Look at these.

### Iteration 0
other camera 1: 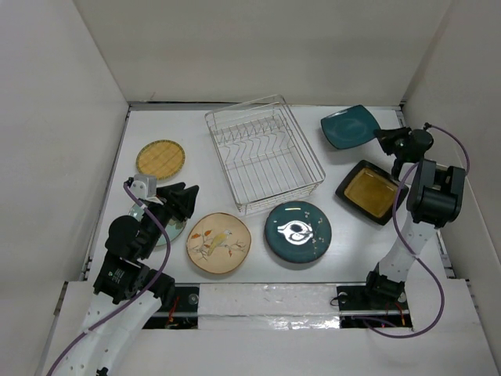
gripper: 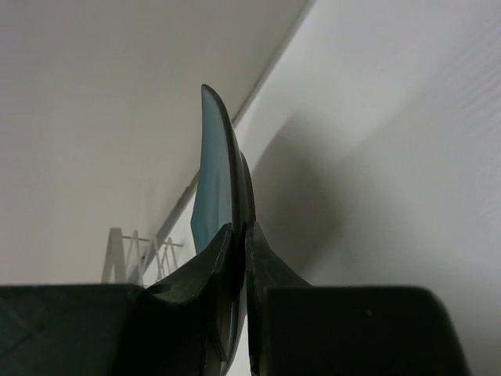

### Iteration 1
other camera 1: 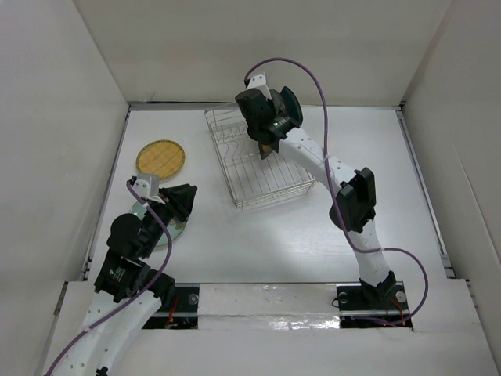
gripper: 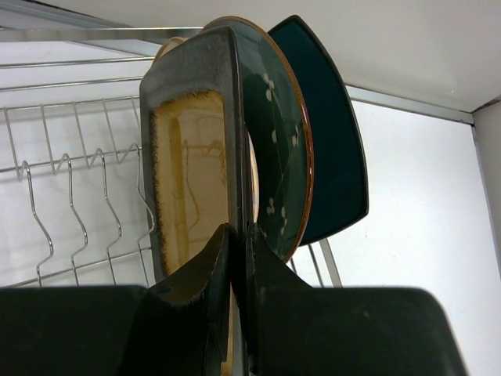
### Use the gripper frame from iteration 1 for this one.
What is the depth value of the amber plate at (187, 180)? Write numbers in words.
Twenty-one centimetres.

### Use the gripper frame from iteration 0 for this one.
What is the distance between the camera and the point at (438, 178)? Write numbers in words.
Sixteen centimetres.

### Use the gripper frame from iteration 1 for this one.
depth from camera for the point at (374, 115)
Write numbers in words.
Fifty-one centimetres.

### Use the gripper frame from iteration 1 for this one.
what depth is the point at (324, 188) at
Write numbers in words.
Twenty-four centimetres.

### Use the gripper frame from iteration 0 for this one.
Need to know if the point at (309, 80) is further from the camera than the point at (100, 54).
No.

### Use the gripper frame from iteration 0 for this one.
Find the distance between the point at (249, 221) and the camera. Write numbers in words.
Fifteen centimetres.

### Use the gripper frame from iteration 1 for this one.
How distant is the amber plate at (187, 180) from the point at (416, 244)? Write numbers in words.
Forty centimetres.

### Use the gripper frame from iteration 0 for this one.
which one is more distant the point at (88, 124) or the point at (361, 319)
The point at (88, 124).

